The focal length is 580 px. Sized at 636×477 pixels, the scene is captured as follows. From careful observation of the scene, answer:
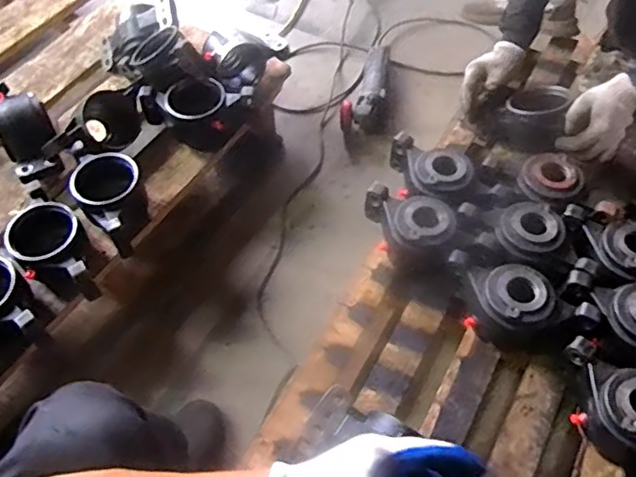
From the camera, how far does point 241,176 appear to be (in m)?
1.283

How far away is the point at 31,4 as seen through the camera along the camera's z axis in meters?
1.488

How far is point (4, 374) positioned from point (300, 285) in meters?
0.526

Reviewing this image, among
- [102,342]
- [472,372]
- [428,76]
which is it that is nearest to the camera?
[472,372]

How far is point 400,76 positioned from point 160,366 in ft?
3.064

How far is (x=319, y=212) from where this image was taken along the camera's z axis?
1213 millimetres

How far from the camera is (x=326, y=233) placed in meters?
1.178

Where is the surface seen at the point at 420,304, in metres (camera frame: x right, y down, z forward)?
(0.169, 0.110, 0.968)

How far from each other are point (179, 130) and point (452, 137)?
1.852 feet

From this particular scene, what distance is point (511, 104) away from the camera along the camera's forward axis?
44.22 inches

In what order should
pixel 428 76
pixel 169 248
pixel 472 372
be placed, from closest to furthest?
pixel 472 372, pixel 169 248, pixel 428 76

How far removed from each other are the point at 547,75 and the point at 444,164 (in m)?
0.496

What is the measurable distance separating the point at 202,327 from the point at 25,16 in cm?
97.8

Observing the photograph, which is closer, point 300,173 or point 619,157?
point 619,157

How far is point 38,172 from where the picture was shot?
107.6cm

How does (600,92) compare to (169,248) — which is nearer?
(600,92)

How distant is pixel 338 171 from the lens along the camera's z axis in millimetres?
1281

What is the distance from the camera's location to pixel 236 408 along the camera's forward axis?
98.7cm

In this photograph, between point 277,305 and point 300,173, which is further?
point 300,173

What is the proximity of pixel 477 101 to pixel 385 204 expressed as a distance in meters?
0.325

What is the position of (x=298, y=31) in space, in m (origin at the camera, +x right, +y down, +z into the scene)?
(-0.054, -0.568, 1.594)

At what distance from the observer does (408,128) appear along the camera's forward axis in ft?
4.764

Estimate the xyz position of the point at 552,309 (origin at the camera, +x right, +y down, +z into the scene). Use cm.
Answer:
(34.4, 10.4, 86.5)
